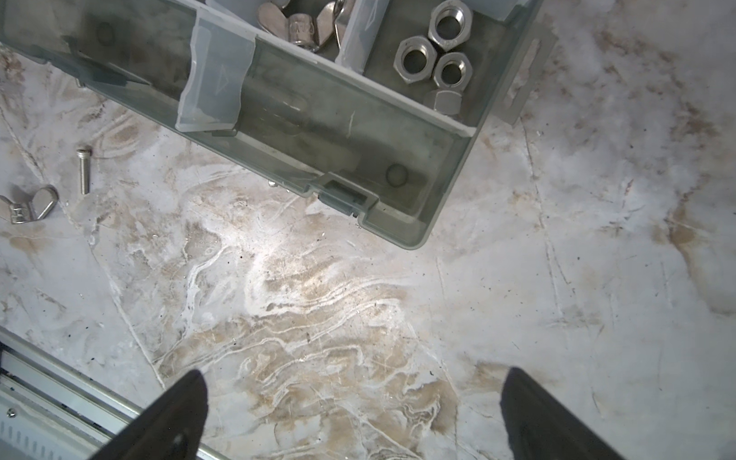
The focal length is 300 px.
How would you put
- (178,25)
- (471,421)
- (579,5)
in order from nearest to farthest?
1. (579,5)
2. (178,25)
3. (471,421)

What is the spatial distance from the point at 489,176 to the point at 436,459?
0.216 m

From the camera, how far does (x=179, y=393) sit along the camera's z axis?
0.268 ft

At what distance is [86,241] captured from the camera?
26.2cm

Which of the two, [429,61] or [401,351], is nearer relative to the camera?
[429,61]

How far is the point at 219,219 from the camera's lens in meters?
0.238

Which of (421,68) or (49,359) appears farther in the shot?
(49,359)

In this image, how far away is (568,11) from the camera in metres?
0.175

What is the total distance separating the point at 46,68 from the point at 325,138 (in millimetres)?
239

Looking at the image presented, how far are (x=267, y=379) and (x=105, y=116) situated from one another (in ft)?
0.795

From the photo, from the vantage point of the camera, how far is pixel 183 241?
0.812ft

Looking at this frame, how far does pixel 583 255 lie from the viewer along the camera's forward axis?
0.206 metres

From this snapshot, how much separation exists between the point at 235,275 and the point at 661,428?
0.325 meters

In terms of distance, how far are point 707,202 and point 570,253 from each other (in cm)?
7.7

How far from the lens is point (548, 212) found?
0.203 m

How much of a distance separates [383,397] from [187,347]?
0.580 ft

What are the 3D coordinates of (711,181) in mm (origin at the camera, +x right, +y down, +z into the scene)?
(201, -27, 186)

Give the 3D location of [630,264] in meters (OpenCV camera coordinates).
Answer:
(0.168, 0.020, 0.203)

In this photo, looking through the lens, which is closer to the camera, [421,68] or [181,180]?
[421,68]

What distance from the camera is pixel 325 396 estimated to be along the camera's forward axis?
26.1cm

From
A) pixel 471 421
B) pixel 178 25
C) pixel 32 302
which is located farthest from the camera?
pixel 32 302

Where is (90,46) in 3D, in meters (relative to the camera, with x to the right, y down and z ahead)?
(-0.214, -0.133, 0.219)

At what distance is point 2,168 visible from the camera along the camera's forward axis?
0.257 m
